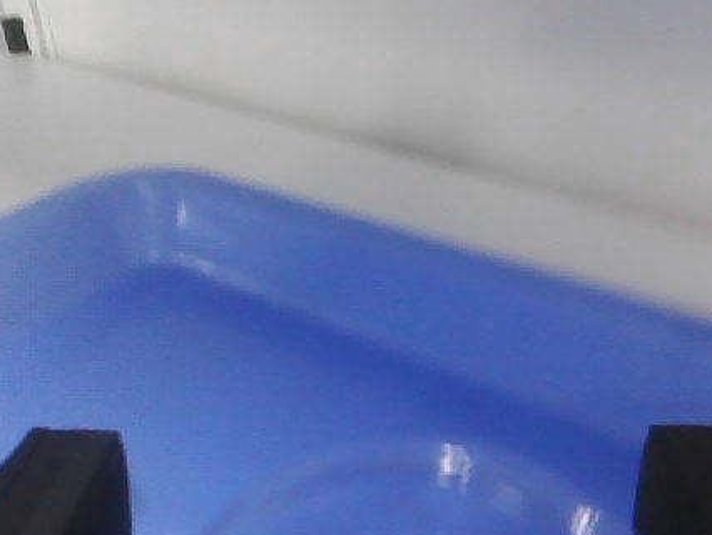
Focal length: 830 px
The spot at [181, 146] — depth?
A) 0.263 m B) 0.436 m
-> B
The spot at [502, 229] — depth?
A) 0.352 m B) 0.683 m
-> A
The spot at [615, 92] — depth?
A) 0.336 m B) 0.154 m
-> A
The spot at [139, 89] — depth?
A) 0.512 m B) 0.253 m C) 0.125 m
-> A
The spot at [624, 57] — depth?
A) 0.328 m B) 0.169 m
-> A
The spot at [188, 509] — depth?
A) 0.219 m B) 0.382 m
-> A
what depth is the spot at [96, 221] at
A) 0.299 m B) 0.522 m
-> A
